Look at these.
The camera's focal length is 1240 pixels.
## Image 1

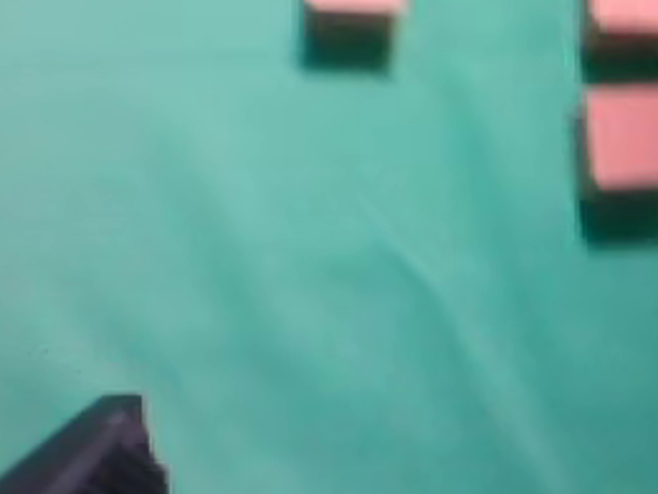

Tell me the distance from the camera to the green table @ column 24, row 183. roughly 0.412 meters
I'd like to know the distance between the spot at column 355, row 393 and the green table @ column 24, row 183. roughly 0.124 meters
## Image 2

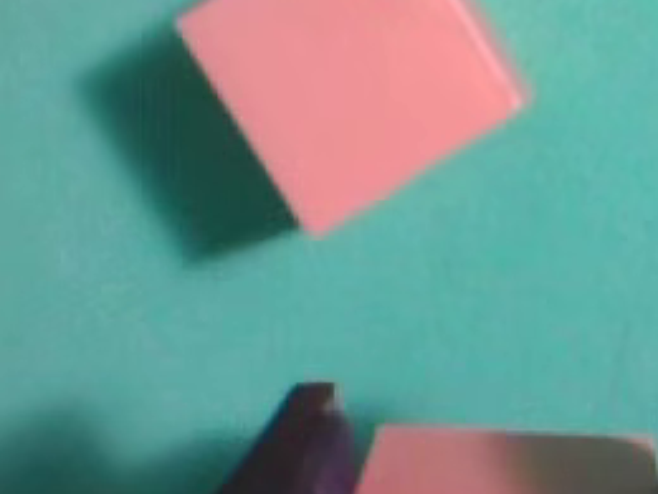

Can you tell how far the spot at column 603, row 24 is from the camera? roughly 0.165 meters
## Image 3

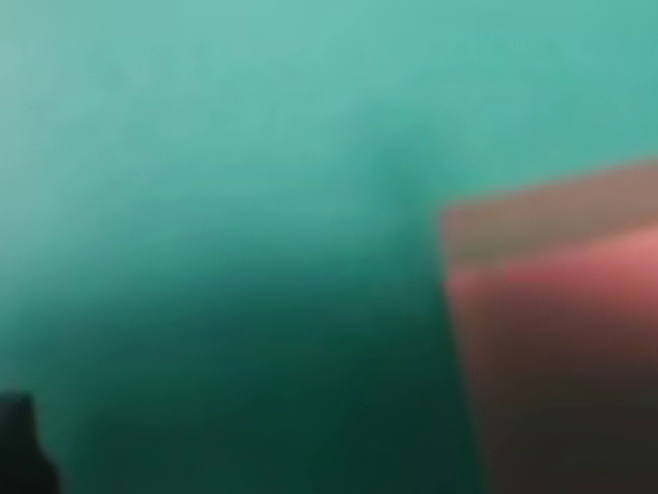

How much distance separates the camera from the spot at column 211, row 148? roughly 0.149 meters
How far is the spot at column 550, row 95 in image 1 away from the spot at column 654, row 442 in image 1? roughly 0.119 meters
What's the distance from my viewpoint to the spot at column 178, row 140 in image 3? roughly 0.150 meters
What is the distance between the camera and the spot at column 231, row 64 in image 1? roughly 0.419 meters
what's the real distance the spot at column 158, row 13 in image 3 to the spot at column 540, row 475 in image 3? roughly 0.067 meters
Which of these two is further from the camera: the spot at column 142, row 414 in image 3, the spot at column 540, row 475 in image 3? the spot at column 142, row 414 in image 3
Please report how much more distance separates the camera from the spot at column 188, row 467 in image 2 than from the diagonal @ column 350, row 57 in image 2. roughly 0.044 meters
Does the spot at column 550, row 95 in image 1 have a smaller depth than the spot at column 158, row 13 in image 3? nope
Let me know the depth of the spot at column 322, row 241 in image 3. roughly 0.152 meters
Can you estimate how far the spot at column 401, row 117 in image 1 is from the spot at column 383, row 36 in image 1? roughly 0.029 meters
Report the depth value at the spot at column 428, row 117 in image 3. roughly 0.147 meters
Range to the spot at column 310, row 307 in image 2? roughly 0.180 meters
